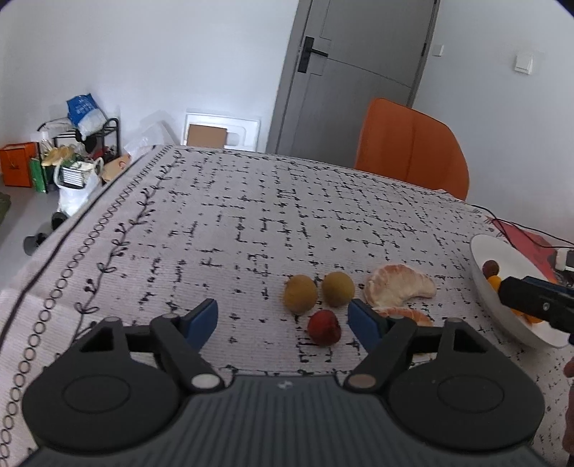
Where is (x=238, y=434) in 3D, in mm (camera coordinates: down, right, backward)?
(38, -9, -42)

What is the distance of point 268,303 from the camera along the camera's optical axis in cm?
19.1

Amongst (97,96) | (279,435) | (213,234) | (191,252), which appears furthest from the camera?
(97,96)

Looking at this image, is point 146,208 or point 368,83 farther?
point 368,83

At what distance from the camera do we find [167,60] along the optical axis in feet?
3.92

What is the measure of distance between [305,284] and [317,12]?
5.283 ft

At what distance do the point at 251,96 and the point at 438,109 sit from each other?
3.603 ft

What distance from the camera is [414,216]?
0.37 metres

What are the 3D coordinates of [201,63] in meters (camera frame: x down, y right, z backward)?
(-1.015, -0.479, -1.242)

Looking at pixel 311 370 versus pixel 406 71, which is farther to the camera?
pixel 406 71

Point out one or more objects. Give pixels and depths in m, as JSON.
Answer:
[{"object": "small red fruit", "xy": [324, 328], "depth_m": 0.164}]

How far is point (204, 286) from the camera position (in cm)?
18.7

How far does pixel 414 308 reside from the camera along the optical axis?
0.22 meters

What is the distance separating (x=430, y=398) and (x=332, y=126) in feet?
5.51

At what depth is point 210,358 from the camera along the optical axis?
0.14m

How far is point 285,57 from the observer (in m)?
1.26

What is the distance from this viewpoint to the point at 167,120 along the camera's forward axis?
1417 mm

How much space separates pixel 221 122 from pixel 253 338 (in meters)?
1.54
